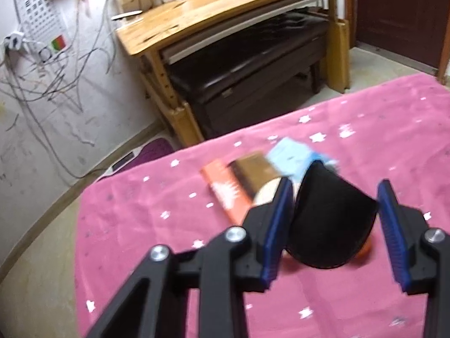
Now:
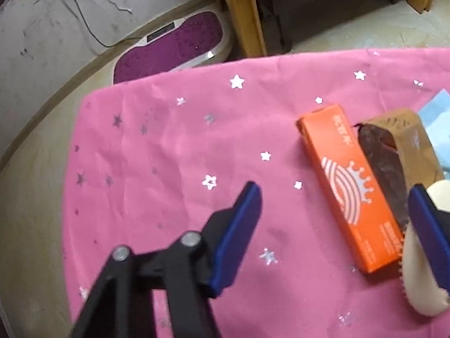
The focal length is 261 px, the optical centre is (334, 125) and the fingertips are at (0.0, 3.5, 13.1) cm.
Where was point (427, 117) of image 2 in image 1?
[274, 154]
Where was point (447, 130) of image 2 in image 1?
[287, 156]
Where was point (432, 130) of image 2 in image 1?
[276, 160]
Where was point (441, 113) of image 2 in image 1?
[283, 149]
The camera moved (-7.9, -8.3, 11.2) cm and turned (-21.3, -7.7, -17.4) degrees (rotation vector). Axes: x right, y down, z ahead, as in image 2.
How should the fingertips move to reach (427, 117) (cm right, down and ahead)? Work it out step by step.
Same point in image 1: (274, 154)
Lens distortion: small
Corrected for the turn = (274, 154) rotated by (21.3, 7.7, 17.4) degrees = (317, 42)
Disparity in x = 317 - 427 = -110 px
Pixels from centre = 317 - 334 = -17 px
Depth = (focal length · move right - pixels from centre · move ahead) / disparity = (261 · (-7.9) - (-17) · 11.2) / (-110) = (-2061.9 - (-190.4)) / (-110) = -1871.5 / (-110) = 17.0 cm
Right of the camera ≈ 6.3 cm
Down from the camera ≈ -0.6 cm
From the fingertips = (right, down, depth) - fingertips = (6.3, -0.6, 17.0) - (0.0, 3.5, 13.1) = (6.3, -4.1, 3.9) cm
Between the fingers? no
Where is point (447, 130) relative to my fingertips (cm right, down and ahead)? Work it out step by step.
Same point in image 1: (287, 156)
Lens distortion: small
Corrected for the turn = (287, 156) rotated by (21.3, 7.7, 17.4) degrees = (329, 48)
Disparity in x = 329 - 447 = -118 px
Pixels from centre = 329 - 334 = -5 px
Depth = (focal length · move right - pixels from centre · move ahead) / disparity = (261 · (-7.9) - (-5) · 11.2) / (-118) = (-2061.9 - (-56)) / (-118) = -2005.9 / (-118) = 17.0 cm
Right of the camera ≈ 7.8 cm
Down from the camera ≈ 0.3 cm
From the fingertips = (right, down, depth) - fingertips = (7.8, 0.3, 17.0) - (0.0, 3.5, 13.1) = (7.8, -3.2, 3.9) cm
Between the fingers? no
